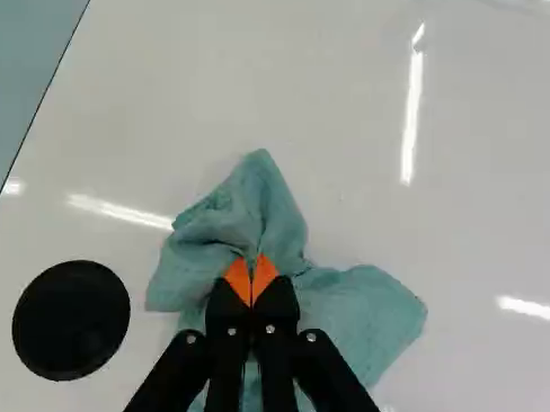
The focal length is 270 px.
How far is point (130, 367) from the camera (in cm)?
20.5
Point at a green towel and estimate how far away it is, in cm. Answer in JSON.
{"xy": [357, 313], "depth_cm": 20.0}
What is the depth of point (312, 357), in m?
0.115
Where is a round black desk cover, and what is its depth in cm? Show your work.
Pixel: (70, 319)
Endpoints: (20, 295), (119, 344)
Apparent size = √((119 − 20)² + (344 − 295)²) = 110 px
Physical size ≈ 9.0 cm
Distance from the camera = focal length × physical size ÷ apparent size = 270 × 9.0 ÷ 110 = 22.1 cm
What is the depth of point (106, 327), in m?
0.210
